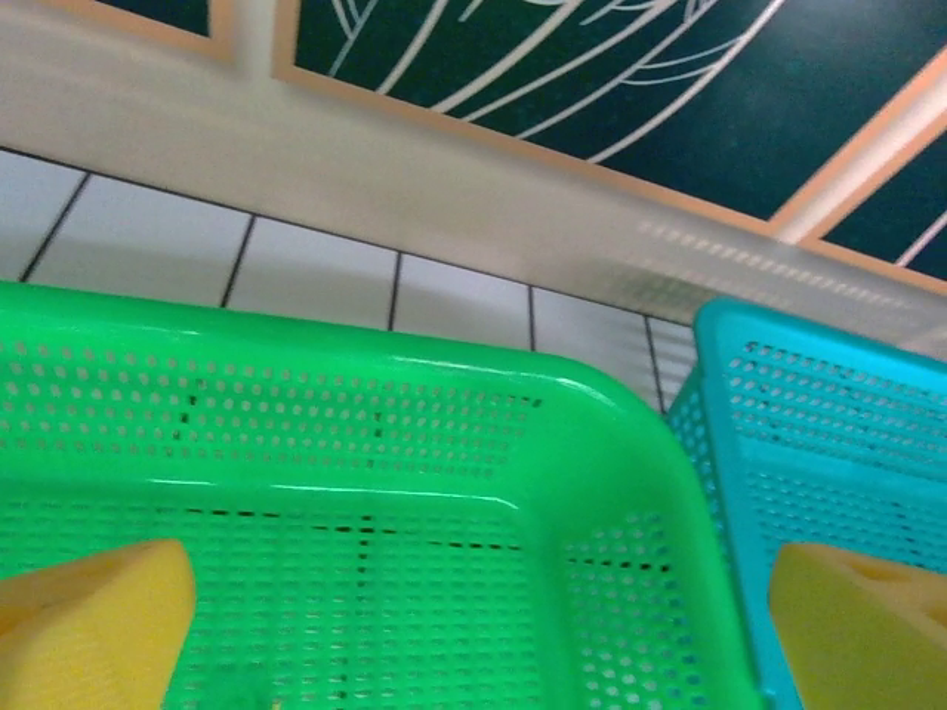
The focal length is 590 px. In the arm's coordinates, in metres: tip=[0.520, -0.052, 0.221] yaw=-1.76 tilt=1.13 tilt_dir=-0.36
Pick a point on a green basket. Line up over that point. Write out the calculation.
Green basket: pixel (419, 521)
Going straight down, the gripper lands at: (309, 705)
Offset right in the picture ≈ 0.043 m
Offset up in the picture ≈ 0.086 m
Picture right, in the arm's axes = (cos(yaw), sin(yaw)) = (cos(-1.76), sin(-1.76)) = (-0.188, -0.982)
Picture up, in the arm's axes = (-sin(yaw), cos(yaw)) = (0.982, -0.188)
Move = offset right × picture right + offset up × picture up = 0.043 × (-0.188, -0.982) + 0.086 × (0.982, -0.188) = (0.076, -0.058) m
Goal = tip + move = (0.520, -0.052) + (0.076, -0.058) = (0.596, -0.110) m
Length of the move = √(0.076² + (-0.058)²) = 0.096 m
Lined up before the move (within 0.02 m)? 0.096 ≥ 0.02, so no
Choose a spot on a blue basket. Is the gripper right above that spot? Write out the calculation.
Blue basket: pixel (810, 425)
Going straight down, the gripper lands at: (309, 705)
Offset right in the picture ≈ 0.304 m
Offset up in the picture ≈ 0.174 m
Picture right, in the arm's axes = (cos(yaw), sin(yaw)) = (cos(-1.76), sin(-1.76)) = (-0.188, -0.982)
Picture up, in the arm's axes = (-sin(yaw), cos(yaw)) = (0.982, -0.188)
Move = offset right × picture right + offset up × picture up = 0.304 × (-0.188, -0.982) + 0.174 × (0.982, -0.188) = (0.114, -0.331) m
Goal = tip + move = (0.520, -0.052) + (0.114, -0.331) = (0.634, -0.383) m
Length of the move = √(0.114² + (-0.331)²) = 0.350 m
Lined up (within 0.02 m)? 0.350 ≥ 0.02, so no
